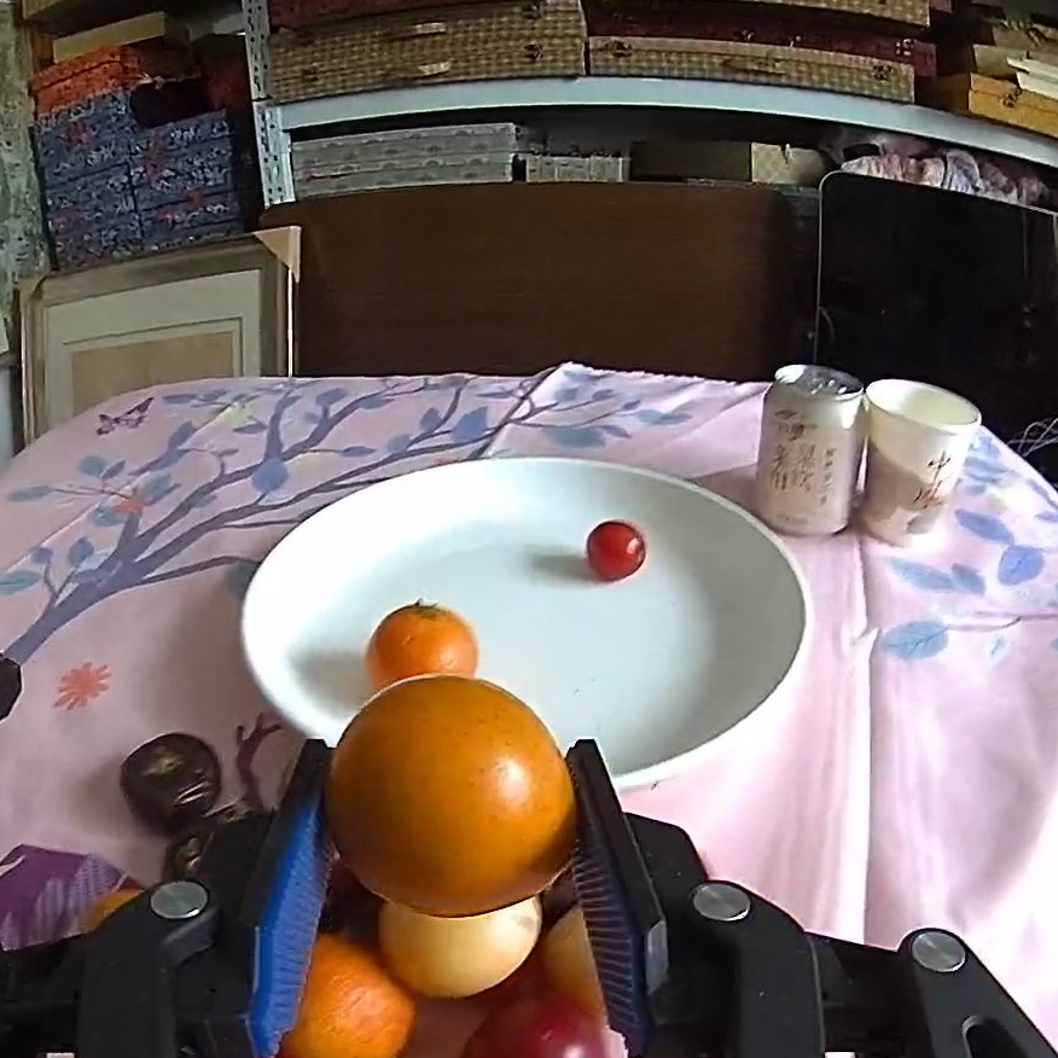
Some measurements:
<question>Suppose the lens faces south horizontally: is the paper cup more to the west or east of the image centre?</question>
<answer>West</answer>
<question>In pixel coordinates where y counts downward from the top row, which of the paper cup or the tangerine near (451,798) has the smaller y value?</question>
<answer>The paper cup</answer>
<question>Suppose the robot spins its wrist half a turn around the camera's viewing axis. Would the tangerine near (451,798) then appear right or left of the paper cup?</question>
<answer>Right</answer>
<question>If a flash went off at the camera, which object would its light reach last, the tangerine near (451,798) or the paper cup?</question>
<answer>The paper cup</answer>
